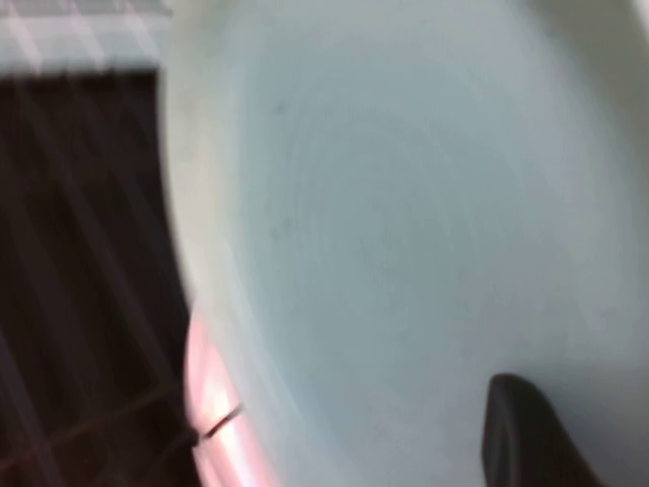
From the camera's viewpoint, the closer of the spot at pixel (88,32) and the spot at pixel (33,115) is the spot at pixel (33,115).
